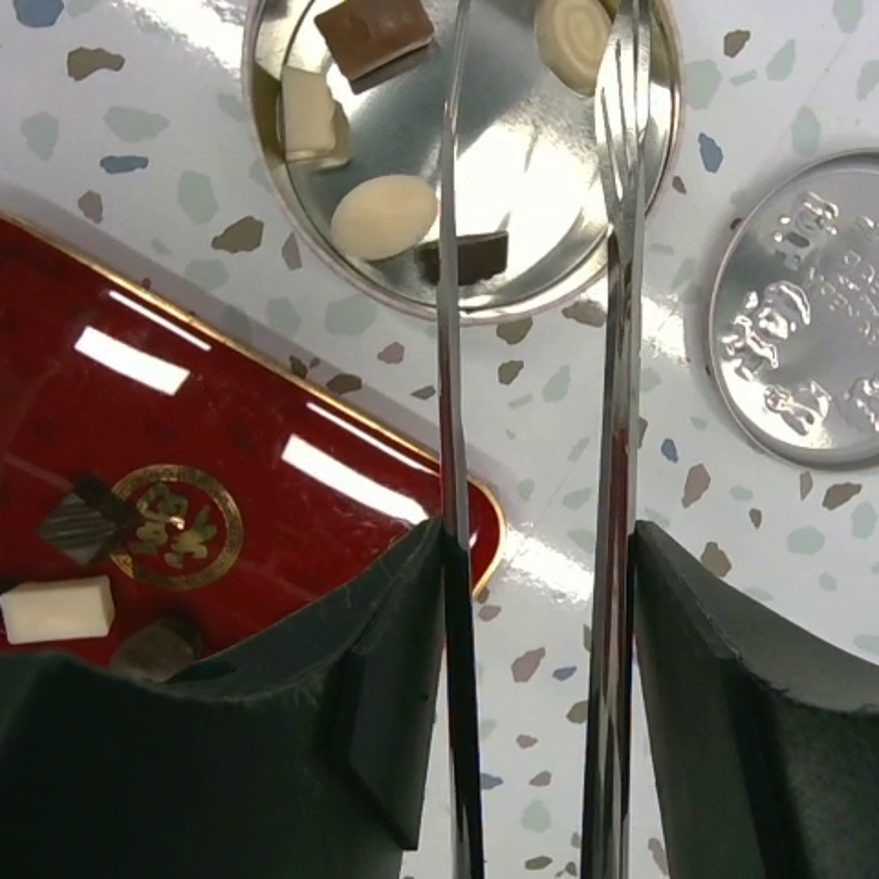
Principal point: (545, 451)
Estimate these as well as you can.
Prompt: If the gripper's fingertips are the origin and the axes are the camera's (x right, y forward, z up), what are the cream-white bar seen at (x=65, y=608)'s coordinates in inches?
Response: -7.3, 5.1, -1.7

